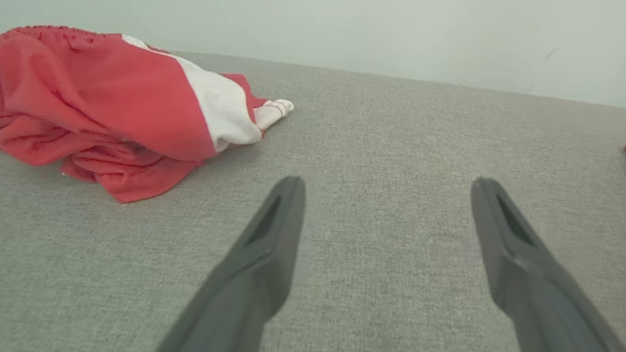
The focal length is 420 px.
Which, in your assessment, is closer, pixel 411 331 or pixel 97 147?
pixel 411 331

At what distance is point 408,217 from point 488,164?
8.5 centimetres

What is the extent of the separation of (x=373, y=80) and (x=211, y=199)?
226 millimetres

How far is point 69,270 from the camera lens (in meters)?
0.21

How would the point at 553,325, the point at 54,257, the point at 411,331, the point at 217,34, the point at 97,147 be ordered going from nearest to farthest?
the point at 553,325 → the point at 411,331 → the point at 54,257 → the point at 97,147 → the point at 217,34

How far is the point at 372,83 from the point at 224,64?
152 millimetres

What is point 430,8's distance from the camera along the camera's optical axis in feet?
1.77

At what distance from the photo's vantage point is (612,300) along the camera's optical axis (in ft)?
0.62

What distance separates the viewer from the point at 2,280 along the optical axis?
0.21 meters

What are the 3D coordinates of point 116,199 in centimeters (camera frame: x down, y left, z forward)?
(1.3, 10.7, 24.4)

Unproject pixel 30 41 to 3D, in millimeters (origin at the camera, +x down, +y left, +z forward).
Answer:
(-73, 152, 241)

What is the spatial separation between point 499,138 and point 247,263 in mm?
280

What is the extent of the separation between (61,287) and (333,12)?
47.4cm

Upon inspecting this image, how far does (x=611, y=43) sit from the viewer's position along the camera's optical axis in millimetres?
523

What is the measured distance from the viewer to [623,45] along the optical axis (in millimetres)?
521

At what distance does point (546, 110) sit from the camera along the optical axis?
366 millimetres

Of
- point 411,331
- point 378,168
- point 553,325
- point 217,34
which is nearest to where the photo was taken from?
point 553,325

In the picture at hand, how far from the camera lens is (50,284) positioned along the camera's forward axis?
0.21 meters

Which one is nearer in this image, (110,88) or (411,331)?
(411,331)

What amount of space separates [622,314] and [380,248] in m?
0.12

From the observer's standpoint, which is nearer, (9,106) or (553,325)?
(553,325)

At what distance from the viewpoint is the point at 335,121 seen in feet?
1.05

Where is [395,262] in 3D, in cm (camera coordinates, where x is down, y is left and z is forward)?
(4.4, -4.2, 20.9)
